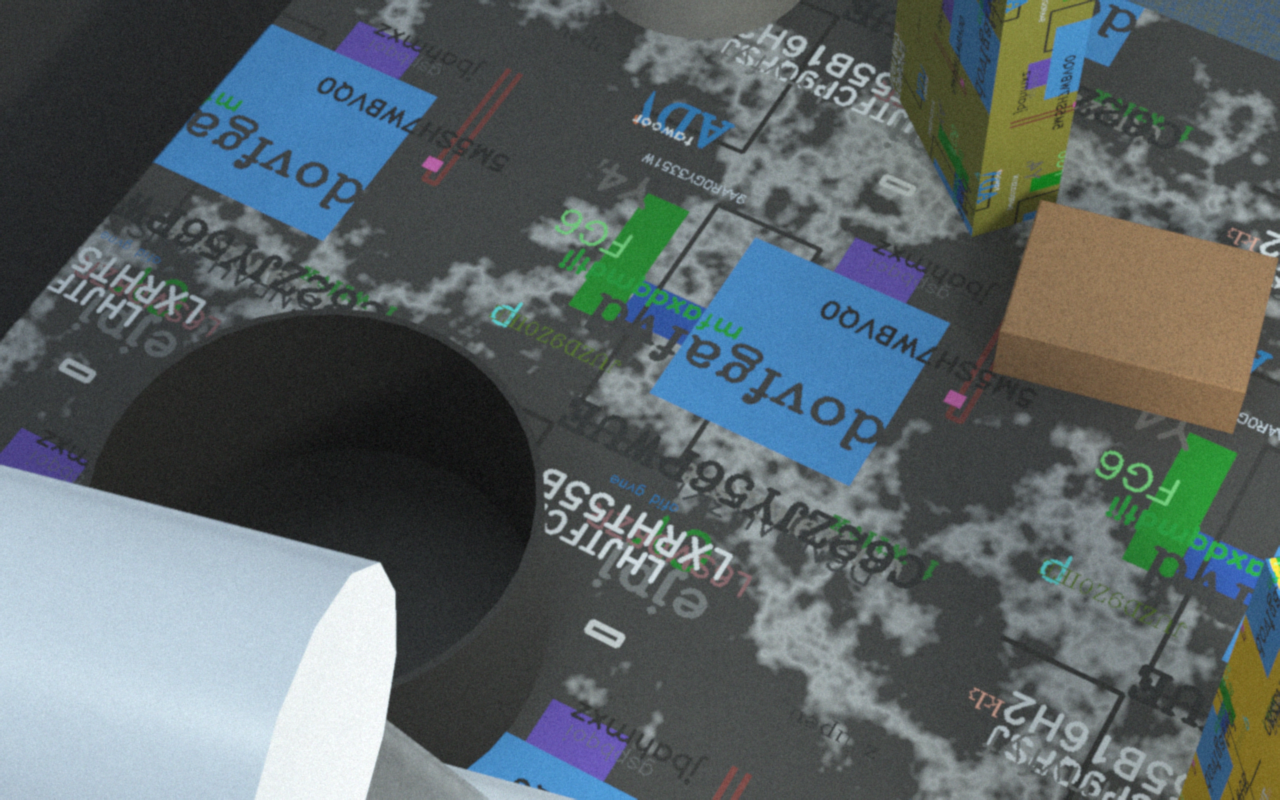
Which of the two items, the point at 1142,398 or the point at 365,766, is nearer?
the point at 365,766

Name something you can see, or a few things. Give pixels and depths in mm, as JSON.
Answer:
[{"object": "box", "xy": [1135, 316], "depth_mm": 1085}]

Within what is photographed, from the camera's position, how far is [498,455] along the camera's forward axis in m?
1.03

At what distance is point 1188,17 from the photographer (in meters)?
2.03

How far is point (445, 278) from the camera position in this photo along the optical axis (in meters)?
1.14

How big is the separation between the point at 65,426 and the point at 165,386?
0.11m

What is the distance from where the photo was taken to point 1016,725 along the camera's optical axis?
1.02 metres

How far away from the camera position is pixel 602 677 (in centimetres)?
103.1

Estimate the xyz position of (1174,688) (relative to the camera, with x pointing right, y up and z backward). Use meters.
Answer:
(0.206, -0.111, -1.026)

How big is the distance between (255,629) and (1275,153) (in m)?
0.84

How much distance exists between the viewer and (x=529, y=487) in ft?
3.31

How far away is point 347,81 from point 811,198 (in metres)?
0.22

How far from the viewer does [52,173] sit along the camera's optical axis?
134.2 cm

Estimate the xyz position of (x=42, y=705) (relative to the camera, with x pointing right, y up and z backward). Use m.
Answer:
(-0.092, -0.047, -0.409)

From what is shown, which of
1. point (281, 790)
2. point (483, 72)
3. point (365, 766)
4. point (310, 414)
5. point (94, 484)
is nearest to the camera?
point (281, 790)

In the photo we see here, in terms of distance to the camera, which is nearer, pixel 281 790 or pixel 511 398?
pixel 281 790

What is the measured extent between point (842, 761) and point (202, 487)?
0.913ft

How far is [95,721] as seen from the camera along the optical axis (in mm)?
407
